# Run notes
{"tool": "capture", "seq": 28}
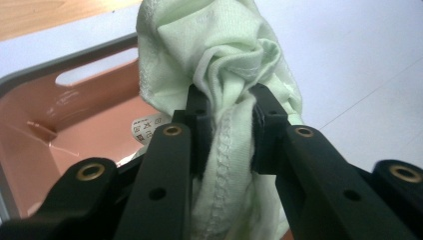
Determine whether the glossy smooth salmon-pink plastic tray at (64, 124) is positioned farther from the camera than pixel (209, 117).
yes
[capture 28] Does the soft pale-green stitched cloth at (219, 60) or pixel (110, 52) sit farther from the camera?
pixel (110, 52)
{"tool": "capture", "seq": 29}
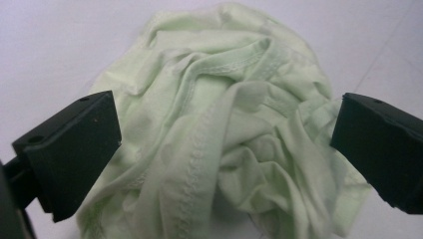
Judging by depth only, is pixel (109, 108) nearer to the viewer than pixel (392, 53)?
yes
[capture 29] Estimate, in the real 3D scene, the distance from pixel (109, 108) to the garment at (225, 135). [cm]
approx. 4.4 cm
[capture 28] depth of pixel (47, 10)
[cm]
approx. 29.7 cm
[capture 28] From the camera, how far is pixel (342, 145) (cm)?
approx. 30.1 cm
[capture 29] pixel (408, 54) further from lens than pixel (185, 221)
yes
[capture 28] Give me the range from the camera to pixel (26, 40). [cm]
approx. 27.1 cm
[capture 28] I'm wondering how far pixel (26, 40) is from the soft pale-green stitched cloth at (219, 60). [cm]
approx. 30.5 cm
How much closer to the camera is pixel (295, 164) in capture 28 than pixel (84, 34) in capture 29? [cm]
6.0 cm
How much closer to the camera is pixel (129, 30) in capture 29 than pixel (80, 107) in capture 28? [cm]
10.8 cm
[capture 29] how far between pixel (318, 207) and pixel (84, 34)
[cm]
approx. 15.5 cm
